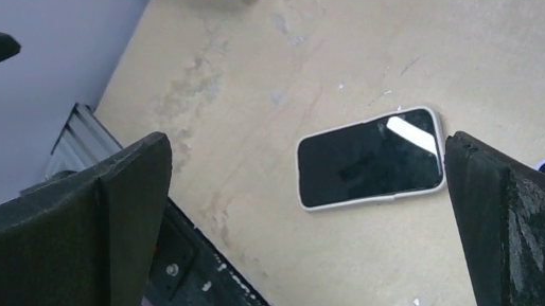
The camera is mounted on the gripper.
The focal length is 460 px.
1. How far away from the fingertips is the phone @ (368, 161) (mm)? A rough figure will do.
280 millimeters.
